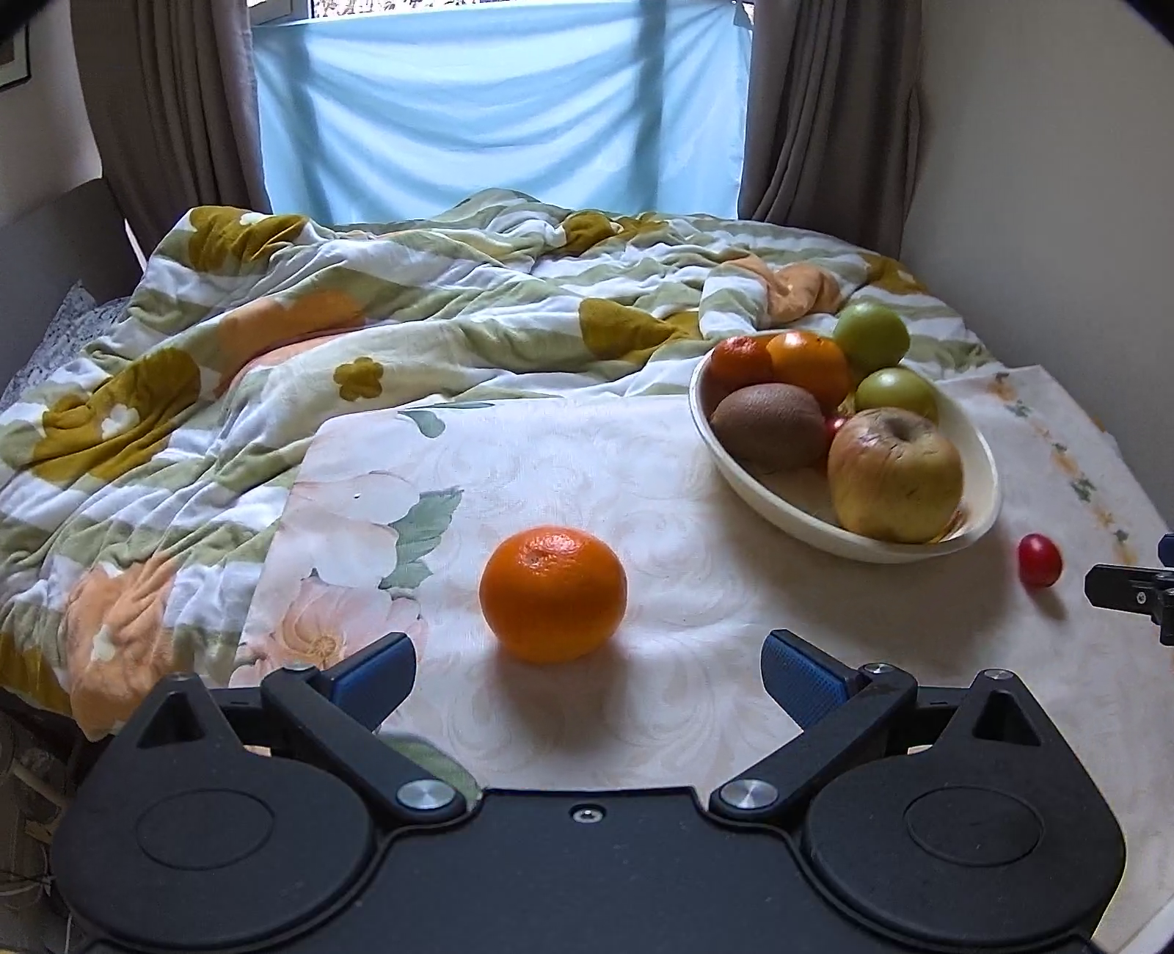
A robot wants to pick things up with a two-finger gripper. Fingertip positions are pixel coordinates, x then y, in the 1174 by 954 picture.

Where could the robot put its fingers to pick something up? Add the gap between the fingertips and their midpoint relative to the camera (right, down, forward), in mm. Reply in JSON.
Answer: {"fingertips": [[466, 615], [643, 607]], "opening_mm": 74, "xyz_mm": [-13, 41, 223]}

